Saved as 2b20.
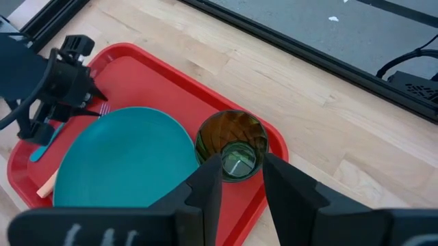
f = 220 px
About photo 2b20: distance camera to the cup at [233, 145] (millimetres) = 355
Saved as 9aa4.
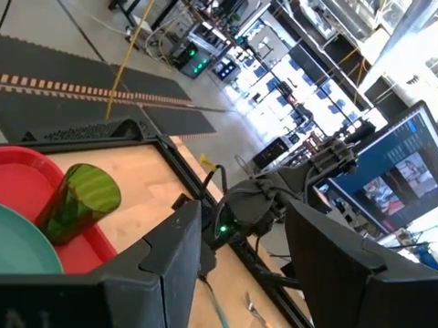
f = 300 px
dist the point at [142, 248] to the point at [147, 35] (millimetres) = 4216
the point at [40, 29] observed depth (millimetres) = 2295
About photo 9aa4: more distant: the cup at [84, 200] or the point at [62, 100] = point at [62, 100]
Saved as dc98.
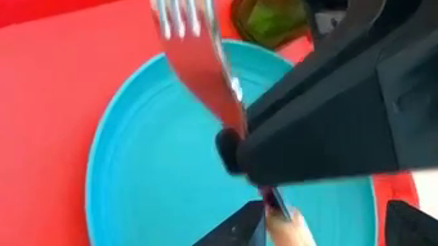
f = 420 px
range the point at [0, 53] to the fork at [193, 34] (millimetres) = 240
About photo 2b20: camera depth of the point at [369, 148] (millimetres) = 342
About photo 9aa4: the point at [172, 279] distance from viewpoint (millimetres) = 66
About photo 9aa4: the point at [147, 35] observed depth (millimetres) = 3821
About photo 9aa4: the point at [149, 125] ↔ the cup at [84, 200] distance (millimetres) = 2311
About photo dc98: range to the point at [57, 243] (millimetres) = 261
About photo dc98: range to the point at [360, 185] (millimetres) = 356
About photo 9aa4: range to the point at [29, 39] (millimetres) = 2105
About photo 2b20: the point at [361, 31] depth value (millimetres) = 1324
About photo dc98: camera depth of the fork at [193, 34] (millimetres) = 80
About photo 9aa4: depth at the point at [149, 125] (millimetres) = 2652
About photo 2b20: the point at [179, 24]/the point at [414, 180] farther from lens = point at [179, 24]
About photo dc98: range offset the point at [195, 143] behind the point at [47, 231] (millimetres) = 59
